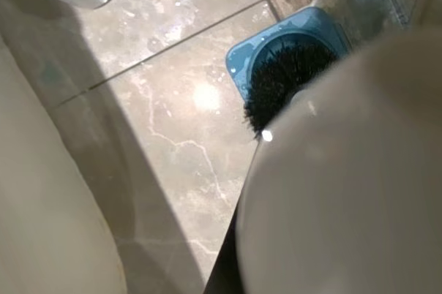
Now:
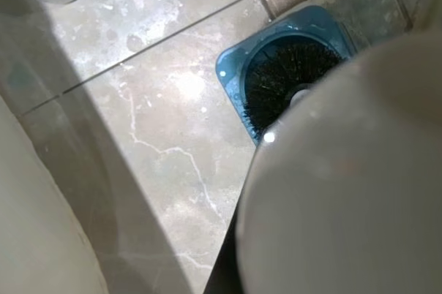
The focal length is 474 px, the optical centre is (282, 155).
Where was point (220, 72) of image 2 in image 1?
[231, 70]
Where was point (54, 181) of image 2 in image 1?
[78, 170]
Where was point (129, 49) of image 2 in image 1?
[150, 50]
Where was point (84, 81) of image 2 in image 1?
[108, 78]
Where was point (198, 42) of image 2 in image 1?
[212, 44]
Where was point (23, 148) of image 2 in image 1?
[51, 138]
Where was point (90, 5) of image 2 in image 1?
[115, 10]
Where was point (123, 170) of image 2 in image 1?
[141, 161]
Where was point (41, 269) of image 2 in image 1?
[66, 245]
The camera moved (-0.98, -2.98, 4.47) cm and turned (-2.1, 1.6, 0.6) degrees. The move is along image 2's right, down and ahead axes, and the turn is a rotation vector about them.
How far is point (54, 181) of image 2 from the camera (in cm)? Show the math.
Match in image 1: (78, 170)
Lens distortion: small
Without the rotation = (78, 170) rotated by (2.1, -1.6, -0.6) degrees = (62, 155)
Shift in y = 155 - 181 = -26 px
Pixels from centre = 155 - 155 = 0 px
Depth = (focal length × move down - pixels from centre × move ahead) / shift = (474 × (-2.98) - 0 × 4.47) / (-26) = (-1412.52 - 0) / (-26) = -1412.52 / (-26) = 54.3 cm
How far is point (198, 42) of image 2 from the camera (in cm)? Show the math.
Match in image 1: (212, 44)
Lens distortion: small
Without the rotation = (212, 44) rotated by (2.1, -1.6, -0.6) degrees = (196, 26)
Shift in y = 26 - 42 = -16 px
Pixels from centre = 26 - 155 = -129 px
Depth = (focal length × move down - pixels from centre × move ahead) / shift = (474 × (-2.98) - (-129) × 4.47) / (-16) = (-1412.52 - (-576.63)) / (-16) = -835.89 / (-16) = 52.2 cm
